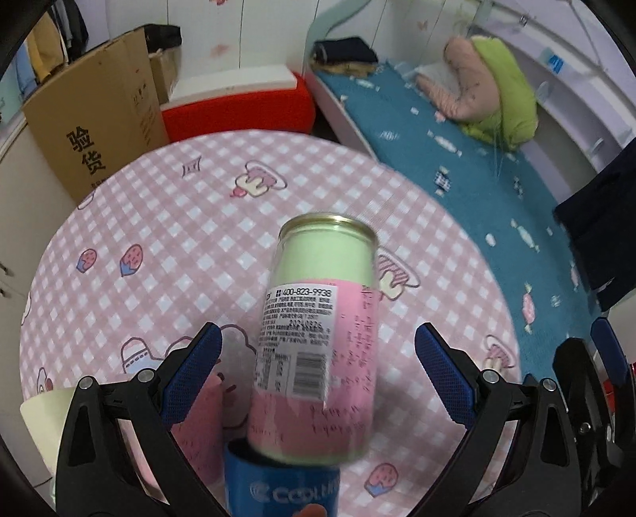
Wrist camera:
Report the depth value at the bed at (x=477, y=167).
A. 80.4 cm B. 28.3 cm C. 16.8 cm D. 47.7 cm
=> A.
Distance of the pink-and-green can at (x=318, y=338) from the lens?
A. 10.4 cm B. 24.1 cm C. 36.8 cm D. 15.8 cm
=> A.
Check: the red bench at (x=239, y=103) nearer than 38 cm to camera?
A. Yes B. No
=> B.
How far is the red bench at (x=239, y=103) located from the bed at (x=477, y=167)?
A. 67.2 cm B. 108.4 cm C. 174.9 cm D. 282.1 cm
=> B.
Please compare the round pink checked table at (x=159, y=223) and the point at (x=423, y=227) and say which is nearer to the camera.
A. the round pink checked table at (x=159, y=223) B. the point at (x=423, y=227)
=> A.
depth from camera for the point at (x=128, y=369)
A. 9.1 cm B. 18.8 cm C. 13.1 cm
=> C.
